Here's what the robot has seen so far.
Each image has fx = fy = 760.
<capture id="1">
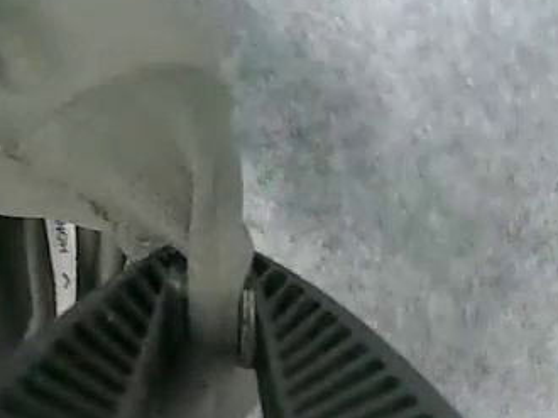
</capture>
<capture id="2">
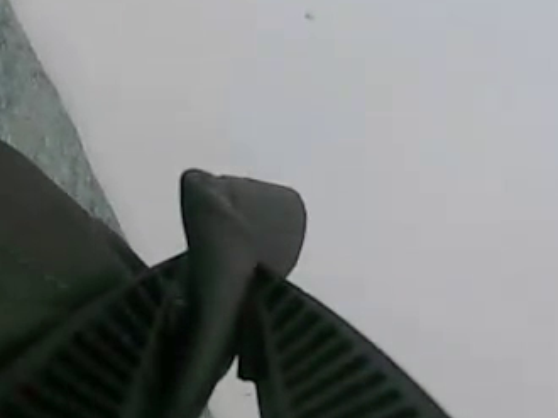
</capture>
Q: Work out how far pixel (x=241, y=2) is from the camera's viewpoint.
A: The distance from the camera to pixel (x=241, y=2) is 13.1 inches.
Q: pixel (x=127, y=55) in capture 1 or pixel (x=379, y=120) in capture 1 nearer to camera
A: Out of pixel (x=127, y=55) in capture 1 and pixel (x=379, y=120) in capture 1, closest to the camera is pixel (x=127, y=55) in capture 1.
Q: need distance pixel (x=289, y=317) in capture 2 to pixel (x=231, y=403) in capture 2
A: Between pixel (x=289, y=317) in capture 2 and pixel (x=231, y=403) in capture 2, the distance is 15.5 inches.
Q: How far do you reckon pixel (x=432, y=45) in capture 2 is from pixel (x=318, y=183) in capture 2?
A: As the crow flies, pixel (x=432, y=45) in capture 2 to pixel (x=318, y=183) in capture 2 is 3.7 inches.
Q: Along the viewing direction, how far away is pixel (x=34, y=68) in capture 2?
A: The z-distance from the camera to pixel (x=34, y=68) in capture 2 is 13.7 inches.
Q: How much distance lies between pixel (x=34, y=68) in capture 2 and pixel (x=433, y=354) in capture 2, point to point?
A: The straight-line distance between pixel (x=34, y=68) in capture 2 and pixel (x=433, y=354) in capture 2 is 10.4 inches.
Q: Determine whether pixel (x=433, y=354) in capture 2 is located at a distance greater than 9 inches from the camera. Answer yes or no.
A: yes
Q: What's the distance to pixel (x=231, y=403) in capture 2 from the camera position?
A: The distance between the lens and pixel (x=231, y=403) in capture 2 is 19.2 inches.
